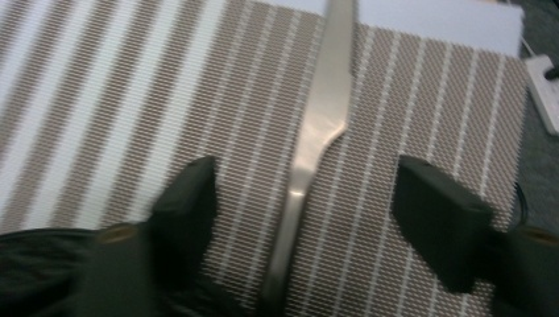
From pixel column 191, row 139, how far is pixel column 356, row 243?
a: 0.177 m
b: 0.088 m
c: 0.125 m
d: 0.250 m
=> b
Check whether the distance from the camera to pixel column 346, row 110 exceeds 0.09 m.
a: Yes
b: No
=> a
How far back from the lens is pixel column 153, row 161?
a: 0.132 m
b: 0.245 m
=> a
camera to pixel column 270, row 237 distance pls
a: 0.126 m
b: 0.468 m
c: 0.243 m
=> a
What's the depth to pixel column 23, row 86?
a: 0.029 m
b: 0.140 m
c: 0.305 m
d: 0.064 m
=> b
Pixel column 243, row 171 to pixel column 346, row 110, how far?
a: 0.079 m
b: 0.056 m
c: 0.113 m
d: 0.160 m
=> b
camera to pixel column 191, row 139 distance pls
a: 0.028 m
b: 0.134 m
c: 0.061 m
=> b
